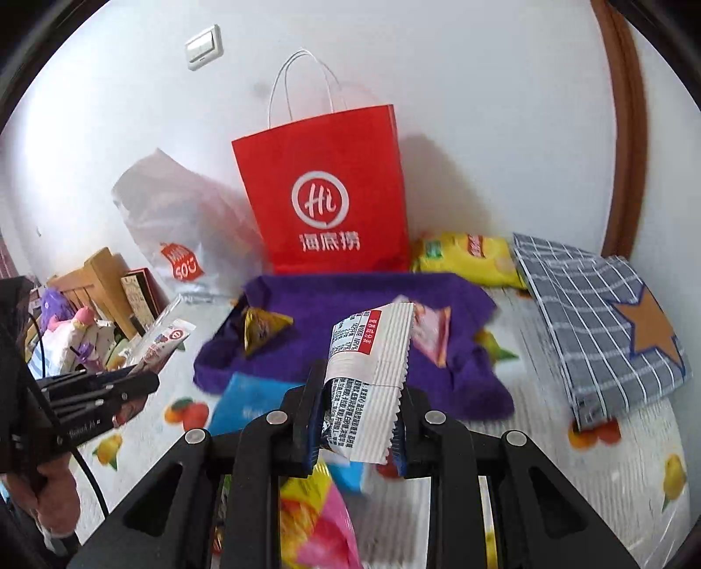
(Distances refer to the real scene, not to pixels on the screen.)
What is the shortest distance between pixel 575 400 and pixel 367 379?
0.26 m

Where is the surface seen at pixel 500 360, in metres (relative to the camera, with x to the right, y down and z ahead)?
(0.170, 0.073, 0.278)

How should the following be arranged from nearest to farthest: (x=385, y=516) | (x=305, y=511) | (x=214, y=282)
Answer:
1. (x=305, y=511)
2. (x=385, y=516)
3. (x=214, y=282)

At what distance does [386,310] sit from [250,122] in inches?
19.20

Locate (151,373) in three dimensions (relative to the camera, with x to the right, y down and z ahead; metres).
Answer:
(-0.164, 0.060, 0.165)

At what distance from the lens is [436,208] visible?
44.8 cm

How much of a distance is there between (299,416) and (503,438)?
0.210ft

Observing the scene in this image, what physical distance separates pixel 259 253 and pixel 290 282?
90 millimetres

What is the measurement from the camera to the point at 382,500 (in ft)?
0.62

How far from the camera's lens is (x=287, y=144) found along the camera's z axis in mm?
305

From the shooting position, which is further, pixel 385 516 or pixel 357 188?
pixel 357 188

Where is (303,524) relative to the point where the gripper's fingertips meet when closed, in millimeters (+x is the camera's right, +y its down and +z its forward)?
(-38, 124, 9)

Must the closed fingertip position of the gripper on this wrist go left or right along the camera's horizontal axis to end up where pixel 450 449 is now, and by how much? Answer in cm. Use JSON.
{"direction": "right", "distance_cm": 2.5}

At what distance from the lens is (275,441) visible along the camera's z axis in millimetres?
69

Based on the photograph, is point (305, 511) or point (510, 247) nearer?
point (305, 511)

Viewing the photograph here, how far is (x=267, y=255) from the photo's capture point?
1.565ft

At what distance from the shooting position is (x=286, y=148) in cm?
30.9

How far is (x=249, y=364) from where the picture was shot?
1.102 ft

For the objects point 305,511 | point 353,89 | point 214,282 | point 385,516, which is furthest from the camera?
point 214,282

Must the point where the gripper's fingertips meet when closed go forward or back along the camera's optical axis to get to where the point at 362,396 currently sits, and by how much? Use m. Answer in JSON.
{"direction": "back", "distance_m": 0.041}

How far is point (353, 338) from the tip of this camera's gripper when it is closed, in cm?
3.4

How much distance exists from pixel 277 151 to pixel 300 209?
0.304 feet

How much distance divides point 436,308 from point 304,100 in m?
0.41

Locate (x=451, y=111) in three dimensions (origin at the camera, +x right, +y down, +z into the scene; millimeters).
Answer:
(154, -303, 342)

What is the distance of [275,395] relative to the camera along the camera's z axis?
225mm

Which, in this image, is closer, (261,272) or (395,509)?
(395,509)

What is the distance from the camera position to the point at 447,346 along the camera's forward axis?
11.21 inches
